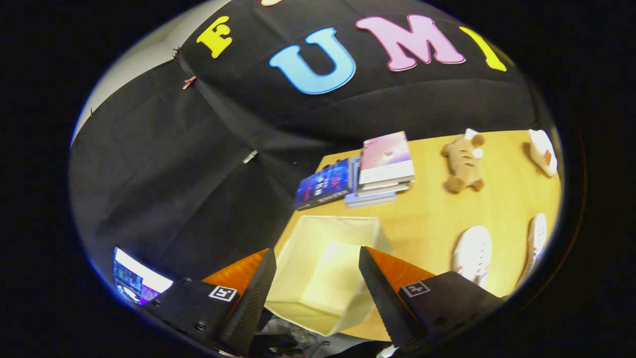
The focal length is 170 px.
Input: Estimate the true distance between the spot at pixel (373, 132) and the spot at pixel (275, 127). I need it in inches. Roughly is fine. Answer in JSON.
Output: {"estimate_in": 21}
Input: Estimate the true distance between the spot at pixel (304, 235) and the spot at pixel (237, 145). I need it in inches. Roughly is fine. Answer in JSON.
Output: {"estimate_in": 32}
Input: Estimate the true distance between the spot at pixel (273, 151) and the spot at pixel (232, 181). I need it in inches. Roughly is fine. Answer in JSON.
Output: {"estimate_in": 13}
